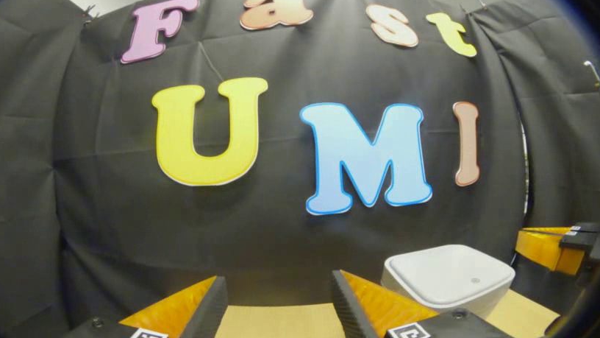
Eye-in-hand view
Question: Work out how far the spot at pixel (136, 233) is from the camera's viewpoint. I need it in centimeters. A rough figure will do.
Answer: about 56 centimeters

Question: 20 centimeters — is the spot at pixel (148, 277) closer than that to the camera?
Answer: no

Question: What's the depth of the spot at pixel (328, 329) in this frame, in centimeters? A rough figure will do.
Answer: about 50 centimeters

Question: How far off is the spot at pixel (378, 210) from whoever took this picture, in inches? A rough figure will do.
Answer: about 25 inches

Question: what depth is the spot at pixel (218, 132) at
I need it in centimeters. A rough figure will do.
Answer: about 61 centimeters

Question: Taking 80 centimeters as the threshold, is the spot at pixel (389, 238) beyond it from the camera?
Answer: no

